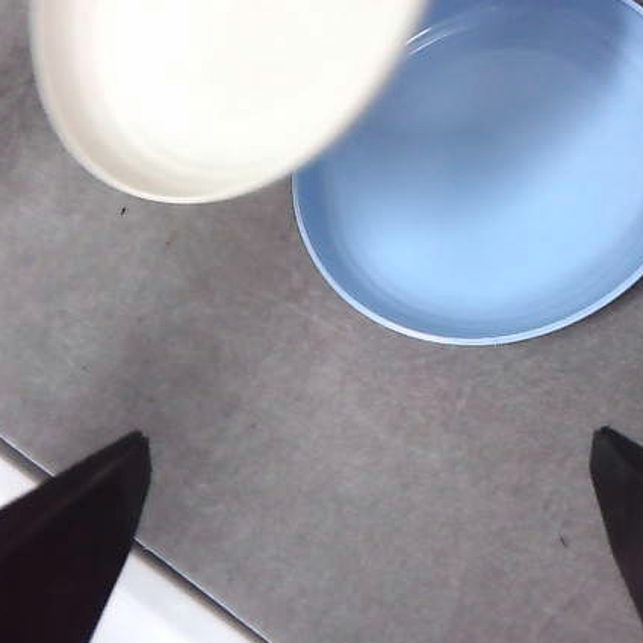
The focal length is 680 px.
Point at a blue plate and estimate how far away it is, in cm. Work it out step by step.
Location: (515, 180)
Edge pixels: (392, 328), (638, 5)
Size in the image = √((638 - 392)² + (328 - 5)²) = 406 px
Actual size ≈ 19.3 cm
Distance = focal length · actual size / size in the image = 680 · 19.3 / 406 = 32.3 cm
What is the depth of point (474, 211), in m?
0.347
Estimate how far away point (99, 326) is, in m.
0.408
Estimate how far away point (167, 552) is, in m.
0.352
